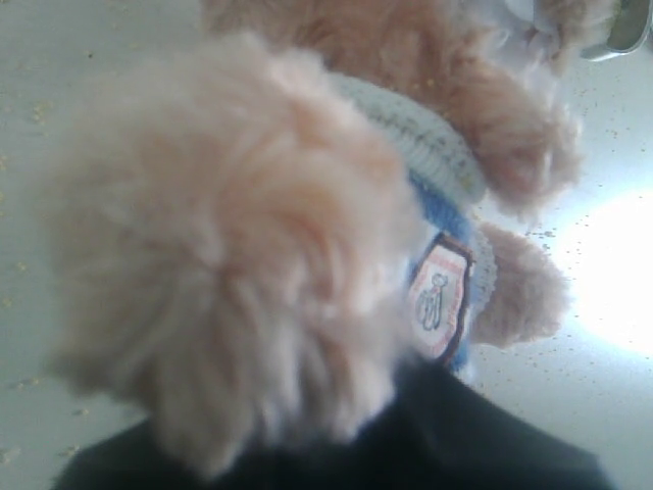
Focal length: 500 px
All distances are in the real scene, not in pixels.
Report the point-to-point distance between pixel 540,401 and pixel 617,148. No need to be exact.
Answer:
0.23m
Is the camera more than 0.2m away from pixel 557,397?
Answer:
yes
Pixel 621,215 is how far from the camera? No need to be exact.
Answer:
0.43m
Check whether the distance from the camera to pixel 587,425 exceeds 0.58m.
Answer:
no
